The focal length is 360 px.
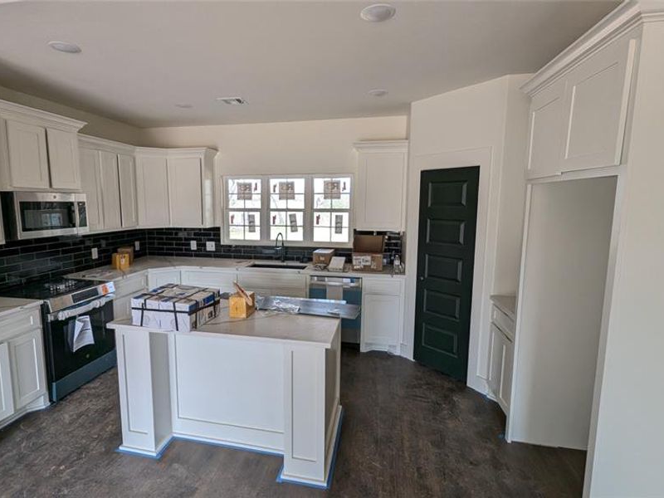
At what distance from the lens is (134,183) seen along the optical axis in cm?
432

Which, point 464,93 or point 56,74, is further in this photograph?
point 464,93

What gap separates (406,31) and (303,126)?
99.8 inches

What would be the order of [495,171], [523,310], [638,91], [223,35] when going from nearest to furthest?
1. [638,91]
2. [223,35]
3. [523,310]
4. [495,171]

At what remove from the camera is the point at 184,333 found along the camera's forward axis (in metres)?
2.13

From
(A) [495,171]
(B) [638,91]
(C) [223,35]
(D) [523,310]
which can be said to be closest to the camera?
(B) [638,91]

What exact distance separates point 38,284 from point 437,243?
3.79 metres

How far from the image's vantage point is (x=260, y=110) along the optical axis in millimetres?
3959

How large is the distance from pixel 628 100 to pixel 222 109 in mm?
3418

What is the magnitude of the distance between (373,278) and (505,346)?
1483mm

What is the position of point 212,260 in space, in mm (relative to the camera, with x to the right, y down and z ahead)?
(-1632, 151, 4762)

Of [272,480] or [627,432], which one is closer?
[627,432]

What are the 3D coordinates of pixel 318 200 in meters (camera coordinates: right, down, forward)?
(-0.20, -0.62, 4.69)

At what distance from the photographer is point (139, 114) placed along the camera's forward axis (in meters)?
3.98

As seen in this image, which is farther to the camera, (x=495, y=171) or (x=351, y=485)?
(x=495, y=171)

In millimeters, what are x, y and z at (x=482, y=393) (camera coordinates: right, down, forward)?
(1311, 1283, 3386)

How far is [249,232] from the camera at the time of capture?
488 cm

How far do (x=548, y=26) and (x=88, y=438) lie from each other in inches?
157

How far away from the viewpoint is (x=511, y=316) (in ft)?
9.23

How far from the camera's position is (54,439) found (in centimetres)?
241

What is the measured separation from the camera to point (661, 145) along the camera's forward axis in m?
1.60

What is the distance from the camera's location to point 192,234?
16.2 feet

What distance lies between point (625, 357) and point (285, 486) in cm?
185
